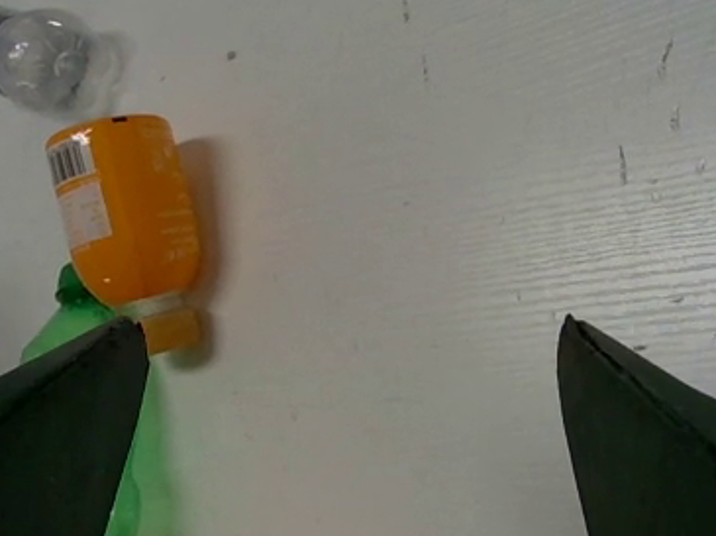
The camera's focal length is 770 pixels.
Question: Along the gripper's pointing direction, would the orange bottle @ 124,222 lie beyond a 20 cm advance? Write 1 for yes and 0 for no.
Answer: 0

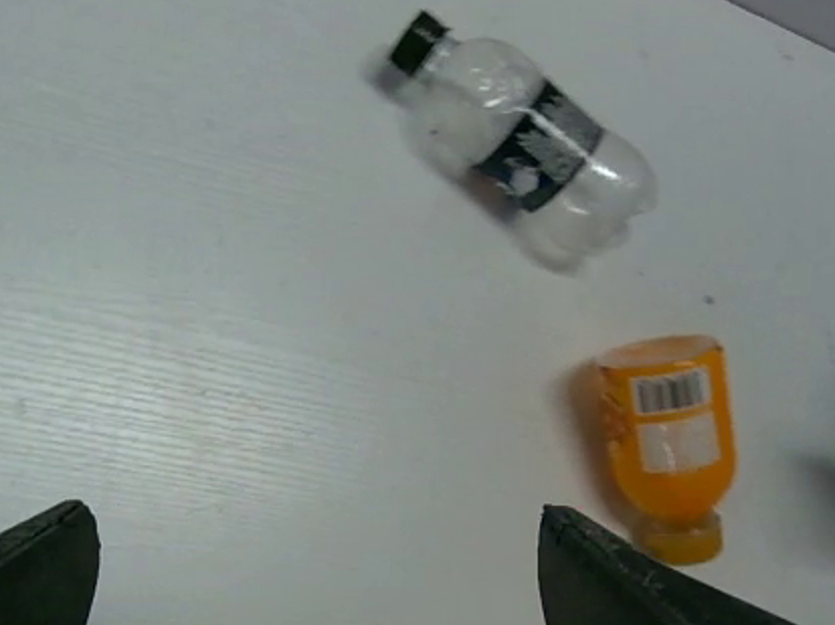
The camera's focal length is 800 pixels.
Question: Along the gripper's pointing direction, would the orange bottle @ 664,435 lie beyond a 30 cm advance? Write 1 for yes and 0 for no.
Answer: 0

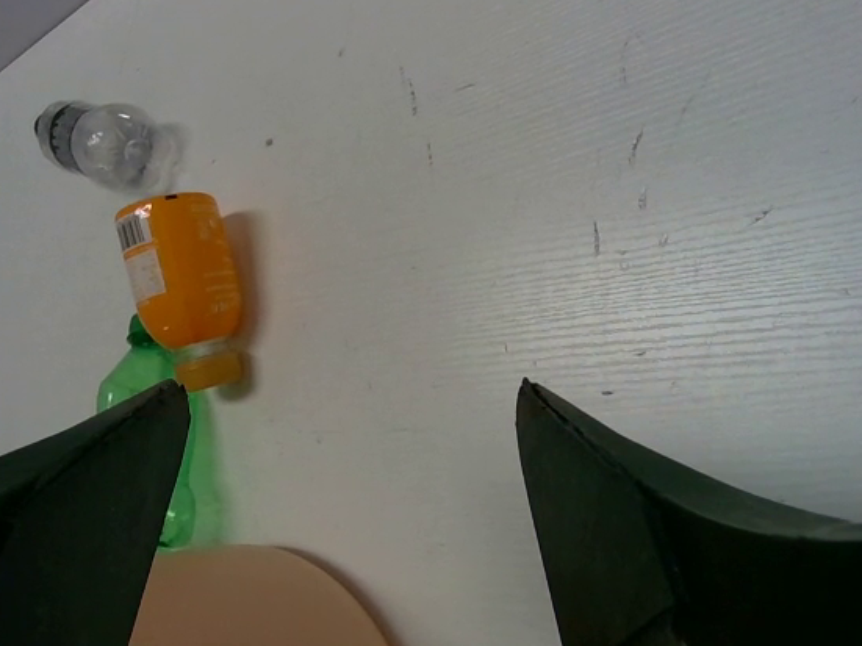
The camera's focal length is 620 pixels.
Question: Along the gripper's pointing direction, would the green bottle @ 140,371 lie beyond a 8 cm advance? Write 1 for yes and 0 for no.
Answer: 1

